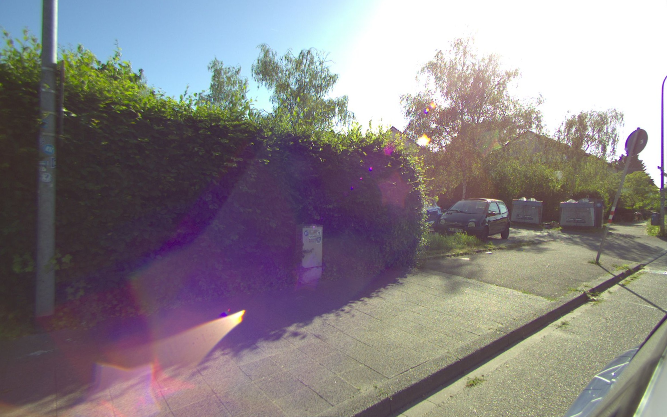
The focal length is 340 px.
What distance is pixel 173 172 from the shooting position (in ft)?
14.1

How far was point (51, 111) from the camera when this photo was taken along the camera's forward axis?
3330mm

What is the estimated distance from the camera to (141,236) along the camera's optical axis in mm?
4040

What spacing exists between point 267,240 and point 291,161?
1.24m

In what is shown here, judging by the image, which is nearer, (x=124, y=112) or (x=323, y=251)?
(x=124, y=112)

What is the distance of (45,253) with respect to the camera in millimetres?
3336

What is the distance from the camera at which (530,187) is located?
82.7 feet

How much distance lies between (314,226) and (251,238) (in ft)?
3.42

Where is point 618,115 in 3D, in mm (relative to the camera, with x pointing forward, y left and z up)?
(22235, -18652, 5508)

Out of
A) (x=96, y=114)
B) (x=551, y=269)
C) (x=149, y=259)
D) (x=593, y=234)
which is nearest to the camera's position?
(x=96, y=114)

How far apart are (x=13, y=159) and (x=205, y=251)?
2171 mm

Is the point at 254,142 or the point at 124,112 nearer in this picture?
the point at 124,112

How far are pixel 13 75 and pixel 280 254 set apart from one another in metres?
3.86

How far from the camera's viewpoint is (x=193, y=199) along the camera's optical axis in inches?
177

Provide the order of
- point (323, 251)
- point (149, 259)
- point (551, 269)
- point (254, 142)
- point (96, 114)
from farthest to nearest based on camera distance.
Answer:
point (551, 269) > point (323, 251) > point (254, 142) > point (149, 259) > point (96, 114)

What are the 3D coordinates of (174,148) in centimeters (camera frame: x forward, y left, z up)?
(437, 195, 68)

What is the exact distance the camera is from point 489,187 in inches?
942

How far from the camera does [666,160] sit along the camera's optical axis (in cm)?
1779

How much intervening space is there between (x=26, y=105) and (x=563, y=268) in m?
9.14

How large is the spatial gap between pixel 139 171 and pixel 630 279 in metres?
9.05

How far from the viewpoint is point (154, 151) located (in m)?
4.14

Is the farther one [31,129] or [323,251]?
[323,251]

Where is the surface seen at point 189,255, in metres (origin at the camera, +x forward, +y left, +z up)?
(4.54, 1.83, -0.64)
